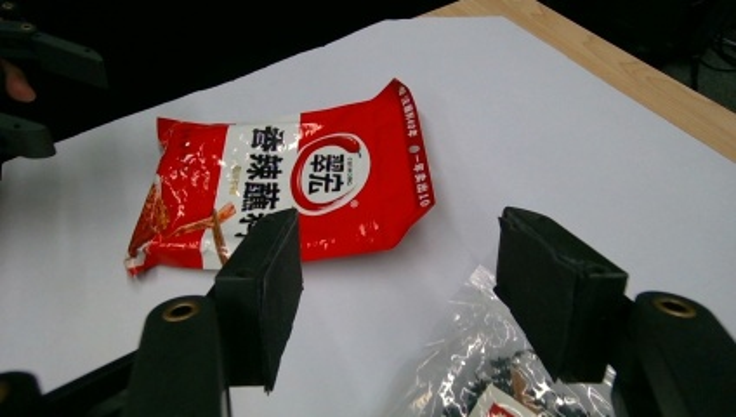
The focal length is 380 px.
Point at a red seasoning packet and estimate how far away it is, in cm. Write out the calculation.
Position in the image: (334, 162)
Opposite edges: (143, 206), (426, 158)
Span in the image = √((426 − 143)² + (206 − 158)²) = 287 px
True span ≈ 20.3 cm
Depth = focal length × true span / span in the image = 380 × 20.3 / 287 = 26.9 cm
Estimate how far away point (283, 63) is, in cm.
39.3
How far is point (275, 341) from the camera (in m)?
0.075
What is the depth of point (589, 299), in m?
0.068
